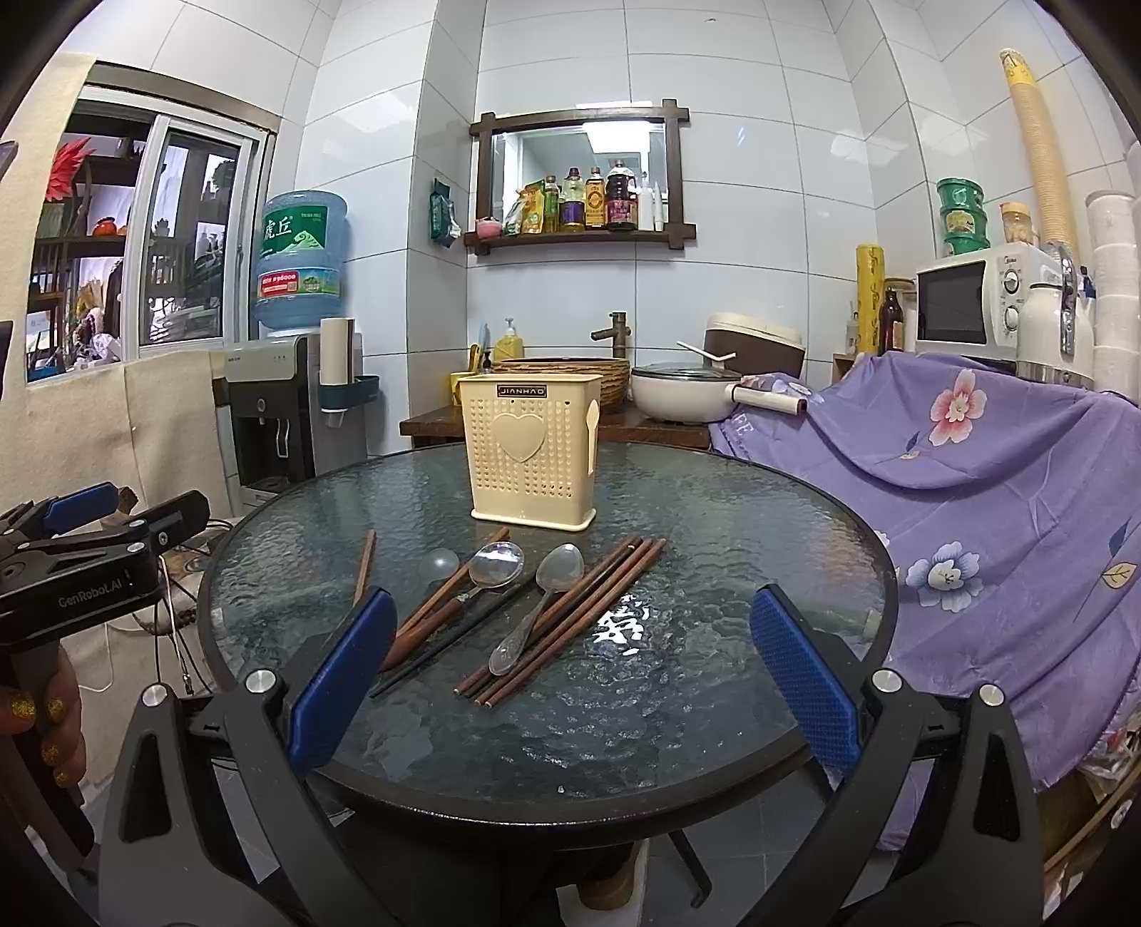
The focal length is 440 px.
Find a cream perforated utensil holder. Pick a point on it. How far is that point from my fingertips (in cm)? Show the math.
Where the fingertips would meet: at (572, 582), depth ≈ 12.9 cm
Cream perforated utensil holder: at (530, 451), depth ≈ 44.4 cm
Forward = object depth - fingertip depth = 44.4 - 12.9 = 31.5 cm
Right of the fingertips ≈ -4.1 cm
Down from the fingertips ≈ -4.6 cm
Total distance = √(forward² + right² + down²) = √(31.5² + (-4.1)² + (-4.6)²) = 32.1 cm
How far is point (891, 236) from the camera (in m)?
1.029
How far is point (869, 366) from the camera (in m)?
0.988
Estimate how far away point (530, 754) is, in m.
0.185
